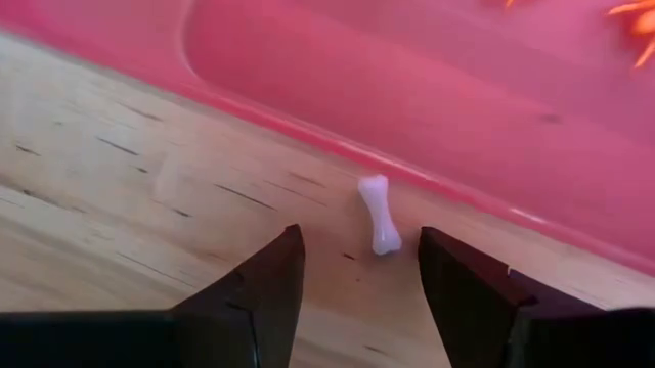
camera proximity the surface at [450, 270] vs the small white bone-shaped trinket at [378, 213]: The surface at [450, 270].
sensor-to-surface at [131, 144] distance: 108 millimeters.
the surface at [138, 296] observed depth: 109 millimeters.
